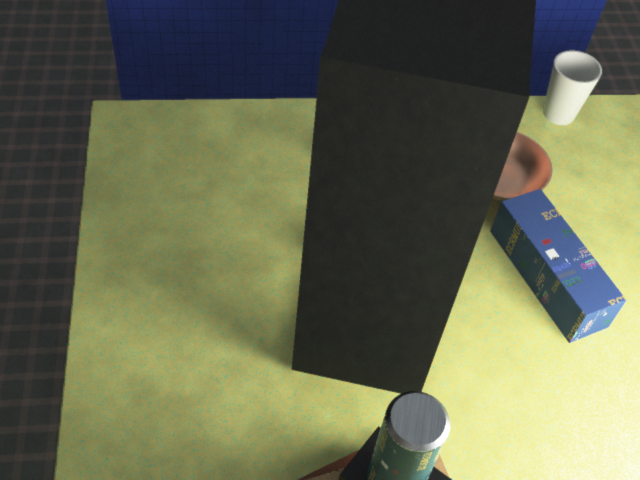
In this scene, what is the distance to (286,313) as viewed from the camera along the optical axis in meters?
1.121

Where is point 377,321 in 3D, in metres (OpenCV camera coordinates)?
(0.064, 0.091, 0.941)

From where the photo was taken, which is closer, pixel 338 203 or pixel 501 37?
pixel 501 37

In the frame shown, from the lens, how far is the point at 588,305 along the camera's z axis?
3.535ft

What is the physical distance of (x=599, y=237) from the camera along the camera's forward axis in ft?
4.062

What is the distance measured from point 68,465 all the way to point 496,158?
2.011 feet

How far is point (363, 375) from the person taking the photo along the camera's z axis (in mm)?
1044

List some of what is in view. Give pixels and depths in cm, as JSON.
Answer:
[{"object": "can", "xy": [409, 438], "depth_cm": 66.5}, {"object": "box", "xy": [556, 265], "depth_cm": 111.3}]

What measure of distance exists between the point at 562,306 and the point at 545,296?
36 millimetres

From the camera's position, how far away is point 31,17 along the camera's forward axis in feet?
7.879

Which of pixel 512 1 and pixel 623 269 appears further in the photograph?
pixel 623 269

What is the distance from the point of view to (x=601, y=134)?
1.369 m

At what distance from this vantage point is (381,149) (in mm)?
726

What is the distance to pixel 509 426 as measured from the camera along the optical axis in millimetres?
1045

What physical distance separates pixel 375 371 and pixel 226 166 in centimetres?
41.9

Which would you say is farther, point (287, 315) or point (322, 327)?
point (287, 315)

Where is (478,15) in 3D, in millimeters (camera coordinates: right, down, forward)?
(133, -189, 706)

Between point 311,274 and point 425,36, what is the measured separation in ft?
1.009
